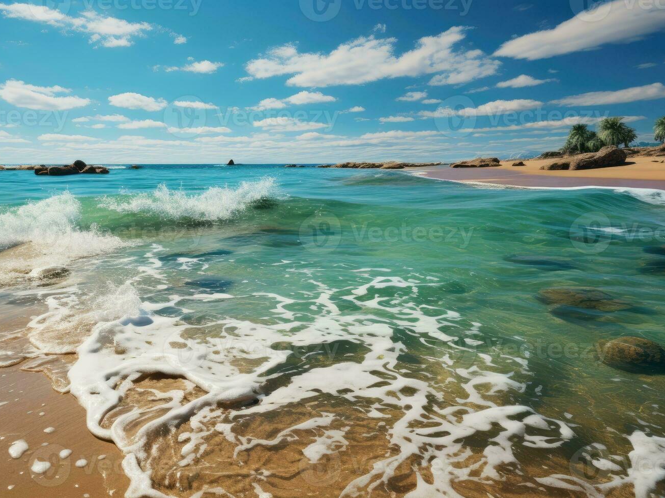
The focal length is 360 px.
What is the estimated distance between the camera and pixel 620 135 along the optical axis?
63.8m

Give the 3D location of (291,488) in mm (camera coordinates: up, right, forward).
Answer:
(-1442, -258, 2162)

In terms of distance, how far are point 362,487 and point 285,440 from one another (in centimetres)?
61

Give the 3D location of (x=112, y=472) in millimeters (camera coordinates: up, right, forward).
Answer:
(-1406, -1386, 2121)

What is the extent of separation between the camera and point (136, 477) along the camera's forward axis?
82.8 inches

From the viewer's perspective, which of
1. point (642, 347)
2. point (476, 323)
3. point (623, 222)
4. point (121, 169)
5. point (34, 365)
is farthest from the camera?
point (121, 169)

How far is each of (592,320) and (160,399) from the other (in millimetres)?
5132

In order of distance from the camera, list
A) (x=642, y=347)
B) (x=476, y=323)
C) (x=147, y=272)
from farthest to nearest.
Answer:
(x=147, y=272)
(x=476, y=323)
(x=642, y=347)

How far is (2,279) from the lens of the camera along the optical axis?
225 inches

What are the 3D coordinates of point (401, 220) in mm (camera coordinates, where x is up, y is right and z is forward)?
(1014, 2390, 13428)

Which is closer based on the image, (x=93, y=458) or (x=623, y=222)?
(x=93, y=458)

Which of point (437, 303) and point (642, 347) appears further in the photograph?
point (437, 303)

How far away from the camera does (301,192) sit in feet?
75.1

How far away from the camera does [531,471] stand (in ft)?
8.06

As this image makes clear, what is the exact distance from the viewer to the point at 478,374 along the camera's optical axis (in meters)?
3.58

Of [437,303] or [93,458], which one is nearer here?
[93,458]

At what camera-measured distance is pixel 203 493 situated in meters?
2.06

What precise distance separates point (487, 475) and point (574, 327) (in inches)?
121

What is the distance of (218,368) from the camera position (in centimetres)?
337

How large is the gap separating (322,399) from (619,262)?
7.65 metres

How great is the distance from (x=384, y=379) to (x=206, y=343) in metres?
1.92

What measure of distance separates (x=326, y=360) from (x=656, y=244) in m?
9.70

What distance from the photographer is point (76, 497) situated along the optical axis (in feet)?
6.31
